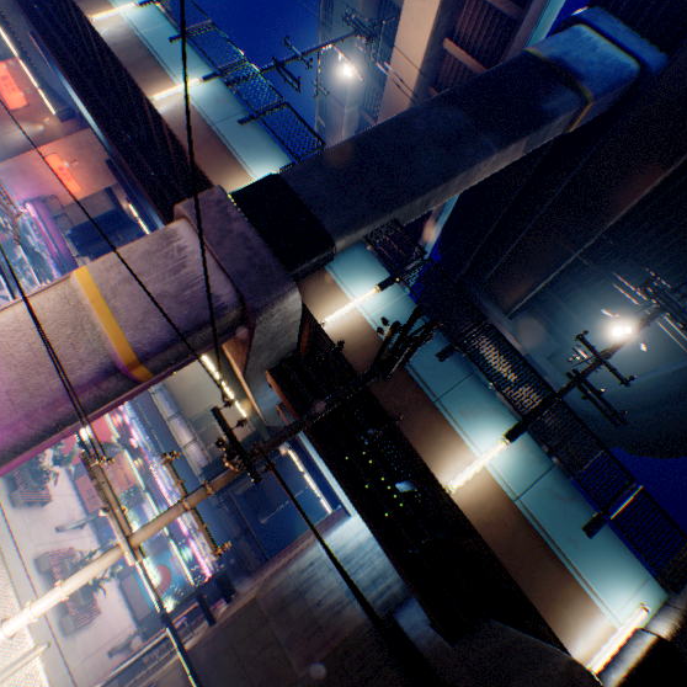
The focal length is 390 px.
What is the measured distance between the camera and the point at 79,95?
1828 centimetres

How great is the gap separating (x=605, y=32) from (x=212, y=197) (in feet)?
53.0

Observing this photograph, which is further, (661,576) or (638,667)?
(661,576)

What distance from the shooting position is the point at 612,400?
2342cm

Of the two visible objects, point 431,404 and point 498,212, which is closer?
point 431,404

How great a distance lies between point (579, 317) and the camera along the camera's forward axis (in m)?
24.4

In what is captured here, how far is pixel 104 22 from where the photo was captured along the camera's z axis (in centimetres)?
1412

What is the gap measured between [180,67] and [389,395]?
1370cm

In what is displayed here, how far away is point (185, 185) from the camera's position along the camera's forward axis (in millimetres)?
15544

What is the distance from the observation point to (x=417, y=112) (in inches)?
504

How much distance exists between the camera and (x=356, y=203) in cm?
1123

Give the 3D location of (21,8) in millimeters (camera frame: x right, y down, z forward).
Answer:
(-16910, -17626, 19340)

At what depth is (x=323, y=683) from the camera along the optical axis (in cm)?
1497

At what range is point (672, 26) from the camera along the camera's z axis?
14281 mm

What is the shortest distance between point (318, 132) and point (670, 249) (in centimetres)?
2810

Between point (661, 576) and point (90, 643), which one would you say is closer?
point (661, 576)

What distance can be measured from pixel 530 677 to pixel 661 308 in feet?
34.6

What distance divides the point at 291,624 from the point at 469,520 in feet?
34.7

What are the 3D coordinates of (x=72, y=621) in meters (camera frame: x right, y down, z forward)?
(-13.07, 13.29, 18.69)

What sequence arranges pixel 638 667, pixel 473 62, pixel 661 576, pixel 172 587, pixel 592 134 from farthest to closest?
pixel 172 587 → pixel 473 62 → pixel 592 134 → pixel 661 576 → pixel 638 667

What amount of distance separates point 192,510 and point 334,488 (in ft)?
40.1

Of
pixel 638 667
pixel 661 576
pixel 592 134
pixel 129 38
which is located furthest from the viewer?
pixel 592 134

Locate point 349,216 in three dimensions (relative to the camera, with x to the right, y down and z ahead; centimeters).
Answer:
(13, -362, 1104)
